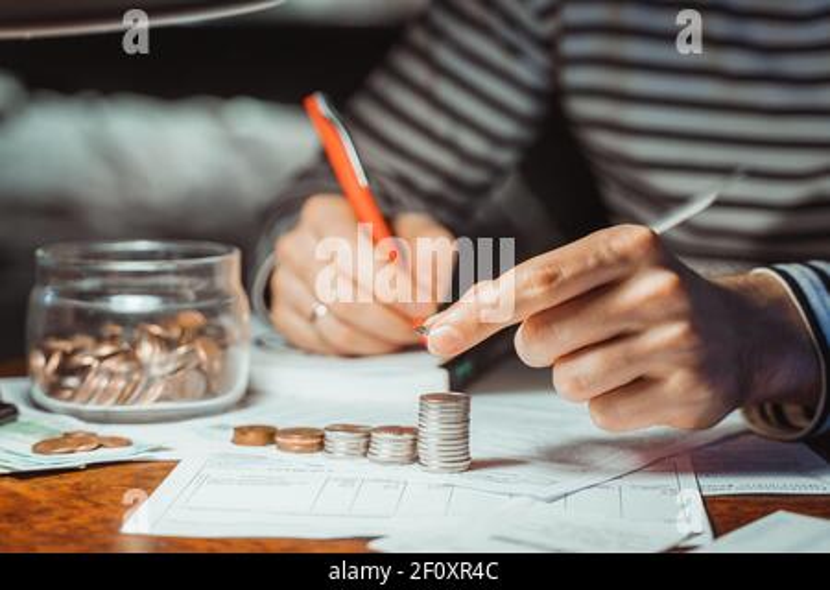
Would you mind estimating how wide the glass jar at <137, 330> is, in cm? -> 9.7
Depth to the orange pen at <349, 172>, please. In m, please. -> 0.875
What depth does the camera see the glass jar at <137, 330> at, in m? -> 0.810
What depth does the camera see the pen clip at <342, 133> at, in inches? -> 34.5
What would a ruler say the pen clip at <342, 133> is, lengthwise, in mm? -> 51
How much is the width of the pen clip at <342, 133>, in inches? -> 0.2
